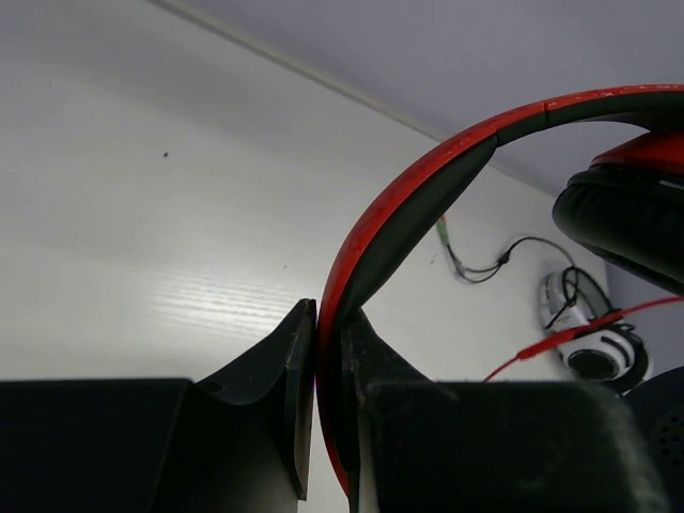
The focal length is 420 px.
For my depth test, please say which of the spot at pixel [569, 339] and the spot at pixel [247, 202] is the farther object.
spot at pixel [569, 339]
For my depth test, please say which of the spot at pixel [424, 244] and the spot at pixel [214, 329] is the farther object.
spot at pixel [424, 244]
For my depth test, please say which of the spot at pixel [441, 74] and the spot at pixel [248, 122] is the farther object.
spot at pixel [441, 74]
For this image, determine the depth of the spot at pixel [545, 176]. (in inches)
28.2
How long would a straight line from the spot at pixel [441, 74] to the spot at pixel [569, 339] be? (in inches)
16.4
